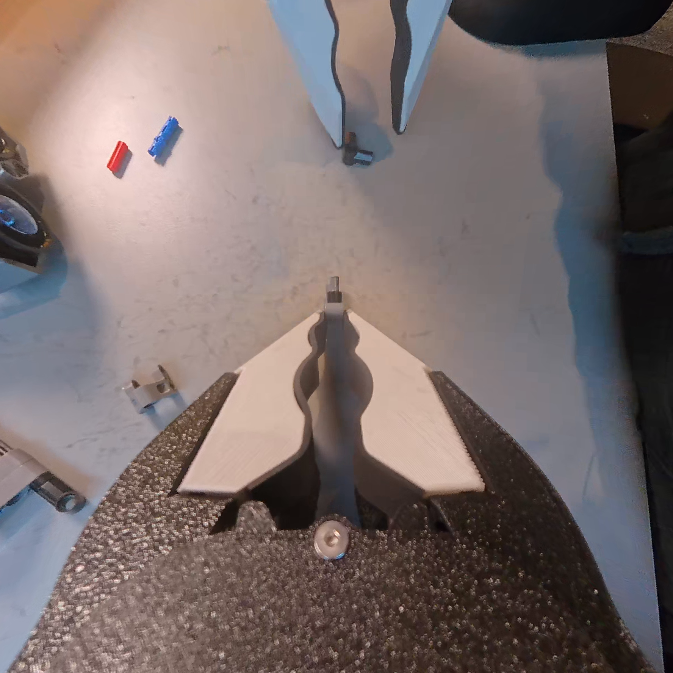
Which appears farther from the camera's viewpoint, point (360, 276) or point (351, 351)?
point (360, 276)

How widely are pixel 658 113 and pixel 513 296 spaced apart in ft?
1.06

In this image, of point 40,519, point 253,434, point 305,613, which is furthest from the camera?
point 40,519

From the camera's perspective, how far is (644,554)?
0.489 ft

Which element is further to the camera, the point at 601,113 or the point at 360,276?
the point at 601,113

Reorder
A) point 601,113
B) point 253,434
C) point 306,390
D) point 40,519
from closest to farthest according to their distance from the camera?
1. point 253,434
2. point 306,390
3. point 40,519
4. point 601,113

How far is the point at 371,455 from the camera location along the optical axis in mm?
70

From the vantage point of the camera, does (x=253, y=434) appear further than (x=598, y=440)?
No

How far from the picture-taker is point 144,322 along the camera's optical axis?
14.6 centimetres

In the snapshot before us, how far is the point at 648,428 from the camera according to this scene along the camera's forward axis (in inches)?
5.77

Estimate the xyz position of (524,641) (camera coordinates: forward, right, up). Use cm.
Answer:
(4.0, 2.6, -4.2)

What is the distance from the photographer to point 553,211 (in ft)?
0.61

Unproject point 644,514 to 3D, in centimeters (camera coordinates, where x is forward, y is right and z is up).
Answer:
(15.4, 16.1, -9.3)

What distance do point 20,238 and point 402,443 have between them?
15.8 centimetres

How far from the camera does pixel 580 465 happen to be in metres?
0.15

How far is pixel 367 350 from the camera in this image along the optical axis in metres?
0.11

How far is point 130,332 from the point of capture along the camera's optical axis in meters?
0.14

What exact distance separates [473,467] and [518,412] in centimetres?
11.2

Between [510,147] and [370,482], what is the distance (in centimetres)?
21.9

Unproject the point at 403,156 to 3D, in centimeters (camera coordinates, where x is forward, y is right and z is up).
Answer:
(18.3, 4.0, 10.5)

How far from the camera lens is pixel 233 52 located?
0.18 metres

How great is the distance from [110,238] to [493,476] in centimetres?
18.6

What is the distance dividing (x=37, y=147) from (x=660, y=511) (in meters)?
0.35
